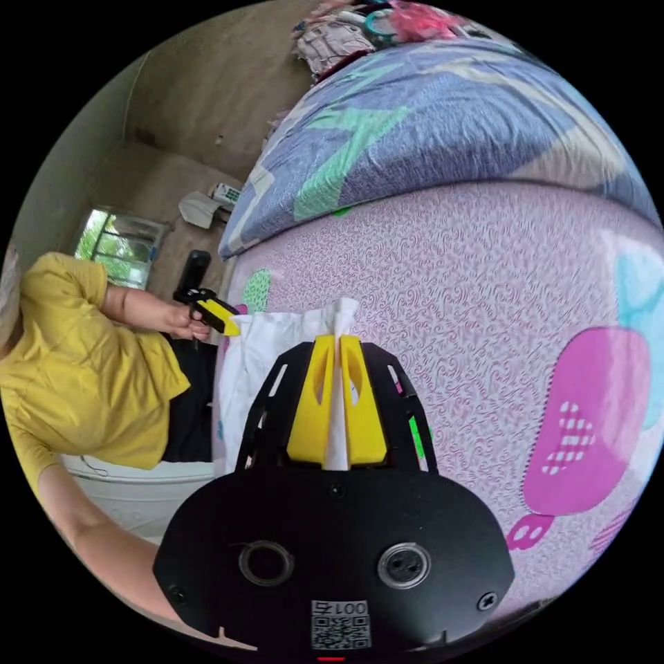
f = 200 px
Question: Give me the depth of the spot at pixel x=297, y=511. (in millimetres) No need to be exact. Answer in JSON.
Answer: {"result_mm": 39}

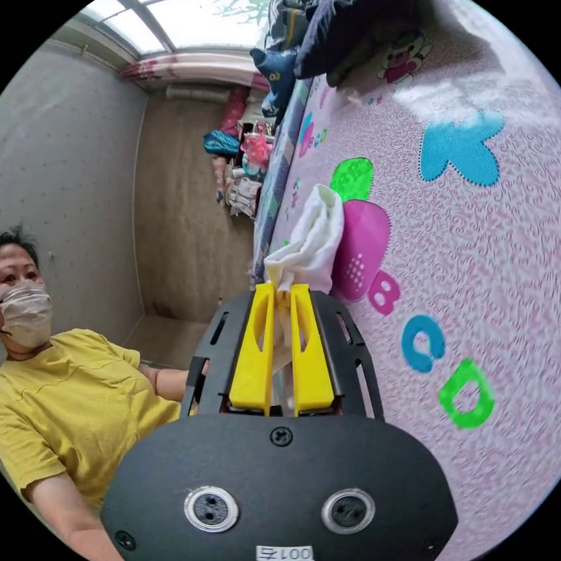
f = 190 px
Question: Give me the depth of the spot at pixel x=203, y=180. (in millimetres) No need to be exact. Answer in JSON.
Answer: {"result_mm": 2880}

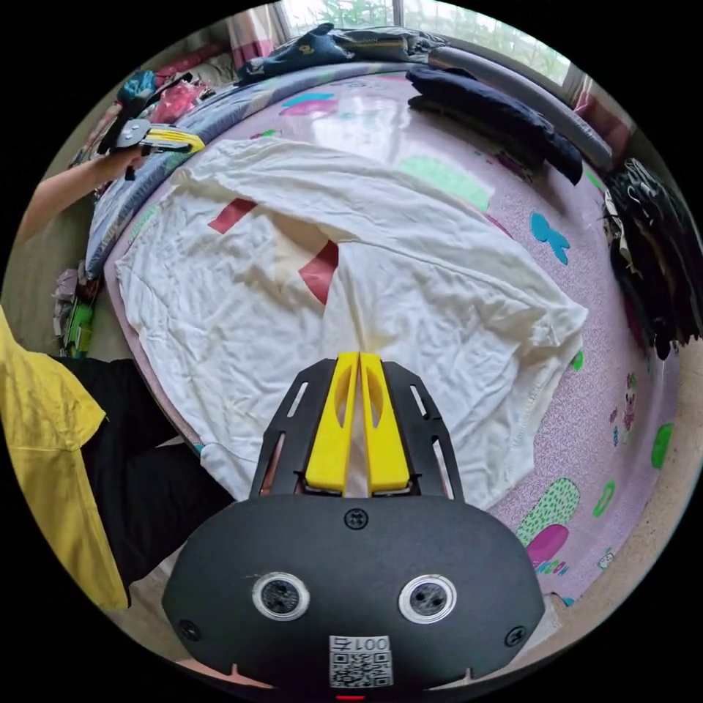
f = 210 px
Question: Give me the depth of the spot at pixel x=466, y=415. (in millimetres) No need to be exact. Answer in JSON.
Answer: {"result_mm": 192}

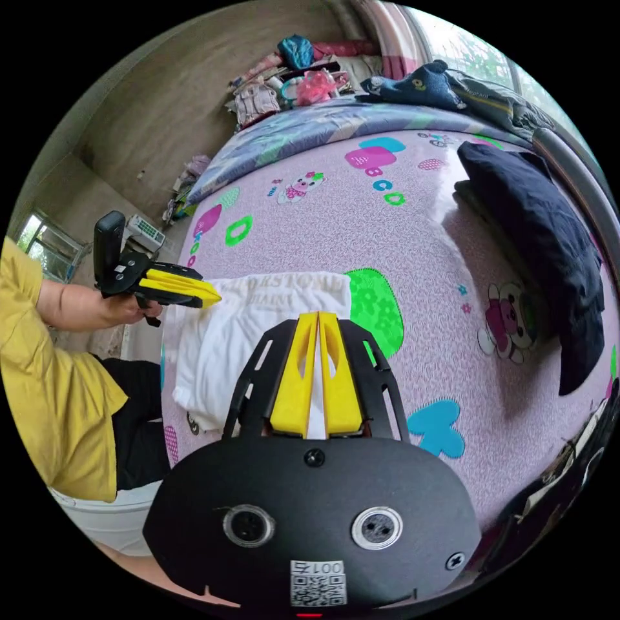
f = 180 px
Question: Give me the depth of the spot at pixel x=250, y=335. (in millimetres) No need to be exact. Answer in JSON.
Answer: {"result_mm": 282}

